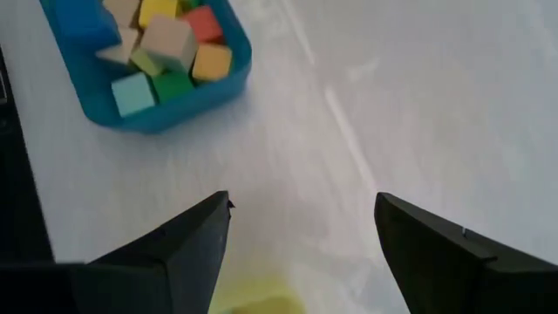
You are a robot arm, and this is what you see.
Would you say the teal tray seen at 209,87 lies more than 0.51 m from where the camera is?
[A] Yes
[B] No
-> [B]
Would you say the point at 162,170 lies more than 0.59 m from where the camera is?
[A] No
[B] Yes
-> [A]
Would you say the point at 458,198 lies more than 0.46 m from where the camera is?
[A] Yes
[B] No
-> [B]
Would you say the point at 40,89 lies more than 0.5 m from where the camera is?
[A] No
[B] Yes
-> [A]
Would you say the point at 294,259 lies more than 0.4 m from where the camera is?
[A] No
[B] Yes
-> [A]
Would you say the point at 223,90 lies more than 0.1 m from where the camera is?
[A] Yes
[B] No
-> [A]
